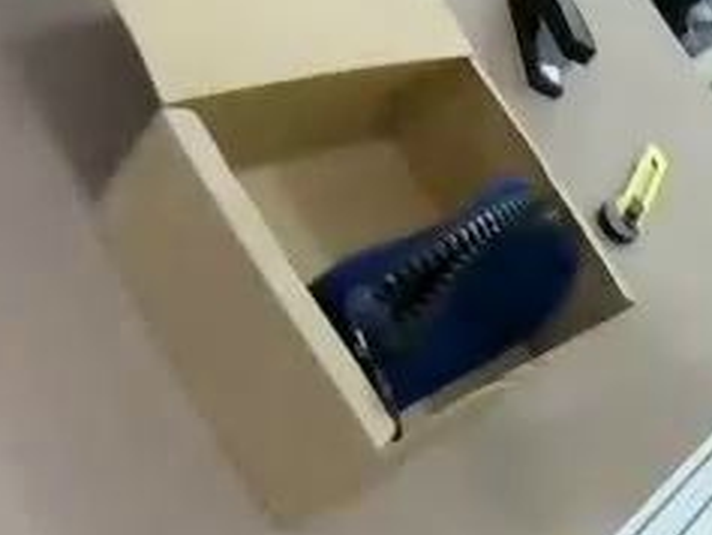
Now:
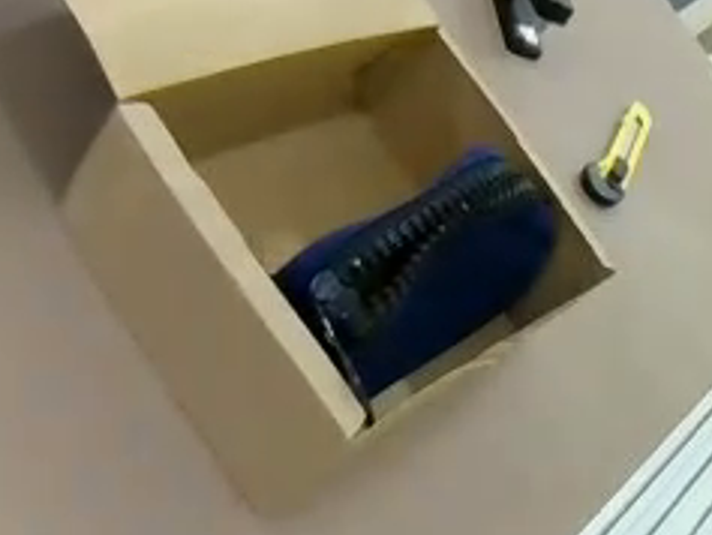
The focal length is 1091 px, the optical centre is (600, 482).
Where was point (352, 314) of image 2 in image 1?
[385, 328]
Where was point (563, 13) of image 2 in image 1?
[586, 53]
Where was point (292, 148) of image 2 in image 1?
[323, 168]
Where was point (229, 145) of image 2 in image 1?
[266, 159]
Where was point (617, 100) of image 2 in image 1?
[634, 142]
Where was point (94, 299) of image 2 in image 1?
[128, 301]
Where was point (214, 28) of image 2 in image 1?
[258, 42]
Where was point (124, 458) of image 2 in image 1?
[153, 458]
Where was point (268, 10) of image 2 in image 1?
[310, 29]
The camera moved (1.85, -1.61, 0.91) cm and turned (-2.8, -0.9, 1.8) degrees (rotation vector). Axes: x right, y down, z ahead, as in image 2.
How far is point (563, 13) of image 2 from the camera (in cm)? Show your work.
Match in image 1: (586, 53)
Lens distortion: too large to triangulate
Estimated depth: about 79.8 cm
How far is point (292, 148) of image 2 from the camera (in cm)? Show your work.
Match in image 1: (323, 168)
Lens distortion: too large to triangulate
Estimated depth: about 59.8 cm
